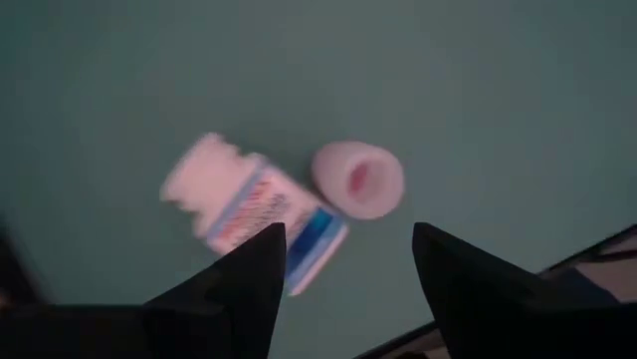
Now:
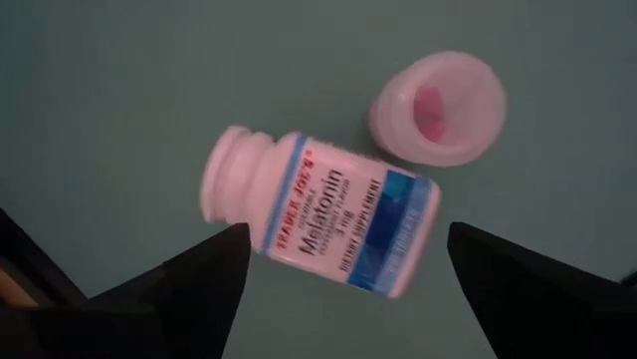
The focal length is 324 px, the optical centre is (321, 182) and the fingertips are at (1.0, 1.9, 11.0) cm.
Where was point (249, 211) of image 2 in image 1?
[206, 204]
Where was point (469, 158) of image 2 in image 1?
[372, 216]
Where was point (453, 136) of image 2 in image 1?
[367, 200]
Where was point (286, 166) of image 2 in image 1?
[246, 178]
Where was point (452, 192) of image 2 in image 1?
[356, 236]
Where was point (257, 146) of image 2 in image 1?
[228, 154]
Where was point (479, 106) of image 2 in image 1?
[388, 190]
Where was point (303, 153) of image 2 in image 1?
[262, 174]
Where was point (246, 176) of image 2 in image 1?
[214, 175]
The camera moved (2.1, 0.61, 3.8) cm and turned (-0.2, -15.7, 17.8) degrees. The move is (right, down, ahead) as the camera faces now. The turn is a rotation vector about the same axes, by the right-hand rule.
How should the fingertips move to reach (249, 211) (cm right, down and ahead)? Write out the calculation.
Same point in image 1: (206, 204)
Lens distortion: small
Without the rotation = (206, 204) rotated by (0.2, 15.7, -17.8) degrees = (309, 221)
Parallax in x = 309 − 249 = 60 px
Pixels from centre = 309 − 321 = -12 px
Depth = (focal length × move right − pixels from centre × move ahead) ÷ parallax = (324 × 2.1 − (-12) × 3.8) ÷ 60 = (680.4 − (-45.6)) ÷ 60 = 726 ÷ 60 = 12.1 cm
Right of the camera = (x − centre x) × depth ÷ focal length = (249 − 321) × 12.1 ÷ 324 = -2.7 cm
Down from the camera = (y − centre y) × depth ÷ focal length = (211 − 182) × 12.1 ÷ 324 = 1.1 cm
From the fingertips = (right, down, depth) − fingertips = (-2.7, 1.1, 12.1) − (1.0, 1.9, 11.0) = (-3.7, -0.8, 1.1) cm
Would closing now pinch that exact spot? maybe
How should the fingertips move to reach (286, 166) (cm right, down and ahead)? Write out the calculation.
Same point in image 1: (246, 178)
Lens distortion: small
Without the rotation = (246, 178) rotated by (0.2, 15.7, -17.8) degrees = (337, 186)
Parallax in x = 337 − 286 = 51 px
Pixels from centre = 337 − 321 = 16 px
Depth = (focal length × move right − pixels from centre × move ahead) ÷ parallax = (324 × 2.1 − 16 × 3.8) ÷ 51 = (680.4 − 60.8) ÷ 51 = 619.6 ÷ 51 = 12.1 cm
Right of the camera = (x − centre x) × depth ÷ focal length = (286 − 321) × 12.1 ÷ 324 = -1.3 cm
Down from the camera = (y − centre y) × depth ÷ focal length = (166 − 182) × 12.1 ÷ 324 = -0.6 cm
From the fingertips = (right, down, depth) − fingertips = (-1.3, -0.6, 12.1) − (1.0, 1.9, 11.0) = (-2.3, -2.5, 1.1) cm
Would closing now pinch that exact spot? no
